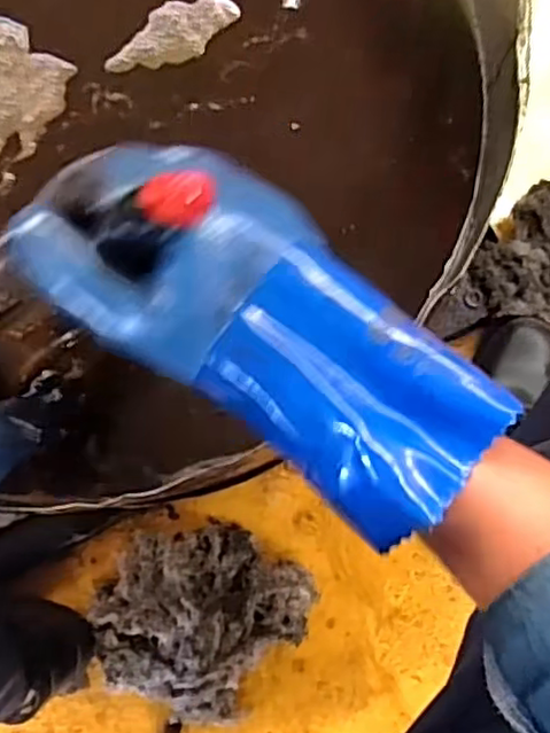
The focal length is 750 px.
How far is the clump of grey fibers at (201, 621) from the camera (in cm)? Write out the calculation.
Edges: (232, 522), (118, 692)
Physical span ≈ 20.4 cm
Apparent span = √((232 − 118)² + (692 − 522)²) = 205 px
Depth = focal length × physical span ÷ apparent span = 750 × 20.4 ÷ 205 = 74.6 cm
